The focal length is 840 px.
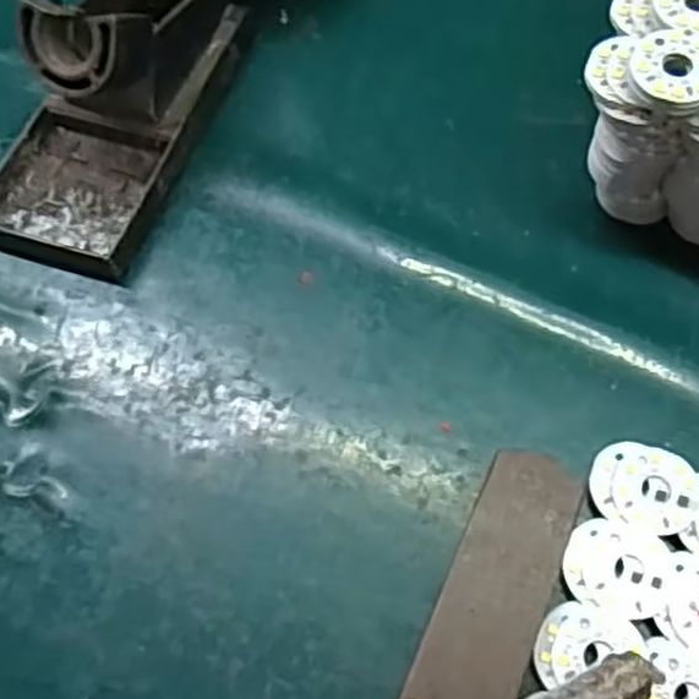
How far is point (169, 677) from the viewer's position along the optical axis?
29.9cm

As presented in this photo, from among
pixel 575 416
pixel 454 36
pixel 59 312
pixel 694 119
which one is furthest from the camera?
pixel 454 36

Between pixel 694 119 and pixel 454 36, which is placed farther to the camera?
pixel 454 36

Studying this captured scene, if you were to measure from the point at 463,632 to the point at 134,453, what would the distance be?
142 mm

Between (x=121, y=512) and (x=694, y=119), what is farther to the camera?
(x=121, y=512)

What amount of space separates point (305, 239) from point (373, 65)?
10.1 centimetres

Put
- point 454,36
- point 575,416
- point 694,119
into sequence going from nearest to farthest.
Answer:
1. point 694,119
2. point 575,416
3. point 454,36

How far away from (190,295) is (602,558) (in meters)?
0.20

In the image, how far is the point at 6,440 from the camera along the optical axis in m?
0.34

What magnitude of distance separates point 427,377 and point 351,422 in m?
0.04

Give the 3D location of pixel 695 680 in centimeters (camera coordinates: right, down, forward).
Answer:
(11.4, 10.9, 27.1)

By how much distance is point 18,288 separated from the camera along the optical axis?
37.1 cm

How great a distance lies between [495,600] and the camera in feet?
0.93

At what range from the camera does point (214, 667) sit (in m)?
0.30

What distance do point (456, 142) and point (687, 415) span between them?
0.16 meters

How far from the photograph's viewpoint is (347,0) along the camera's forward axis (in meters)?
0.43

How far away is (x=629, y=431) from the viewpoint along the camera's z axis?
31.4 cm

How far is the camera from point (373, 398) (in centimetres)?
33.1

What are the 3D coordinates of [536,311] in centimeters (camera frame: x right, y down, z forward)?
(7.7, -1.6, 33.9)

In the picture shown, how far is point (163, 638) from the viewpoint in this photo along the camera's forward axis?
0.30 metres

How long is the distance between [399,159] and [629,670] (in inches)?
9.22

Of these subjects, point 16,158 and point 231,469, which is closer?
point 231,469

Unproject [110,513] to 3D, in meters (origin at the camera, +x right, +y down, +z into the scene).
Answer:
(-0.088, 0.061, 0.326)
